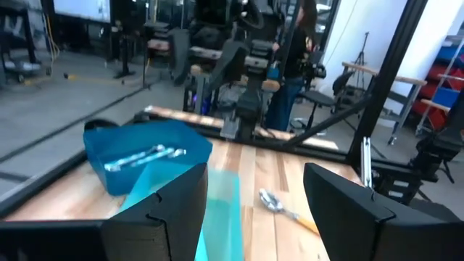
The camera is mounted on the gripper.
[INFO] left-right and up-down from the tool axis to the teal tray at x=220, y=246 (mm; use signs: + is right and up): [-35, -257]
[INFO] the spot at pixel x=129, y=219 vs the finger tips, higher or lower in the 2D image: lower
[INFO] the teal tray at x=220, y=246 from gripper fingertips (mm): 331
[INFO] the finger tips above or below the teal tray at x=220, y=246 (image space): above
